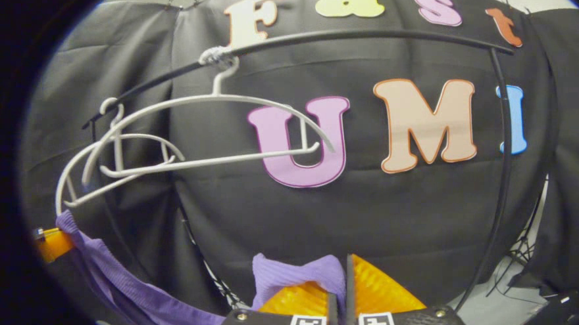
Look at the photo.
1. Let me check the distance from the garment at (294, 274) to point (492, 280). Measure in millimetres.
1722 mm.
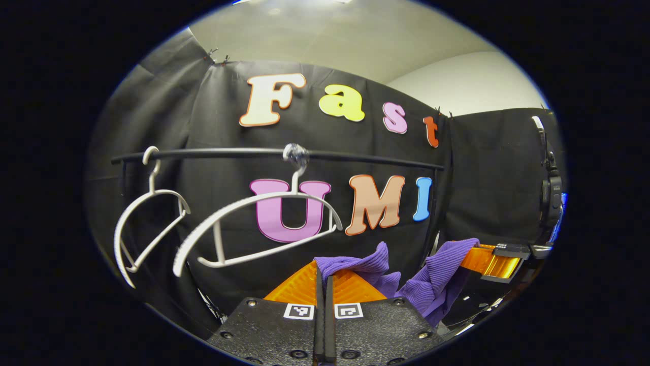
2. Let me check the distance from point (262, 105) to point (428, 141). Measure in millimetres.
912 mm.
